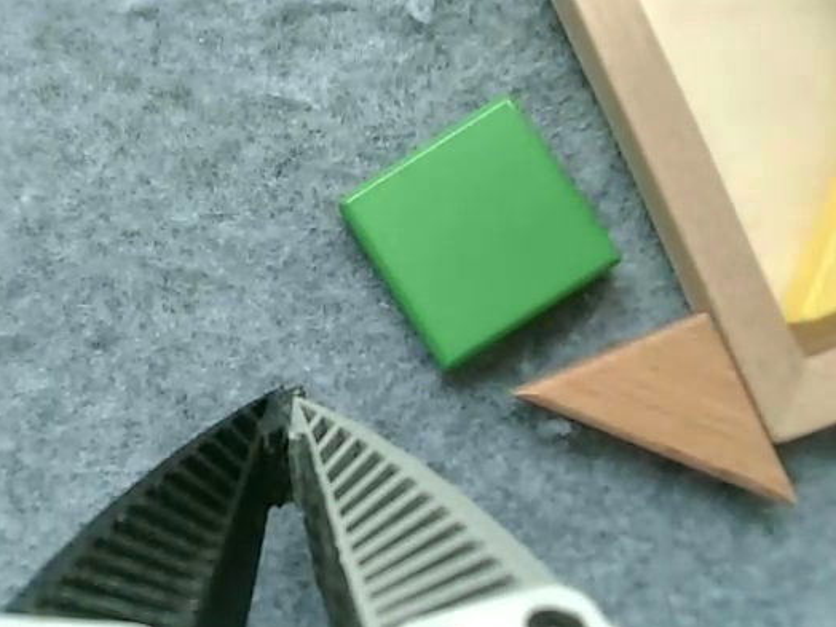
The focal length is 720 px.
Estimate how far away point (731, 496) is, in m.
0.12
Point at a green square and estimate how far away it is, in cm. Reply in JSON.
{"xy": [479, 235], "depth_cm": 12.2}
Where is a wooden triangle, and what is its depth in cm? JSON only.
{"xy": [664, 401], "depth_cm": 11.7}
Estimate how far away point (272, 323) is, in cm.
13.4
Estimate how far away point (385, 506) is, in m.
0.10
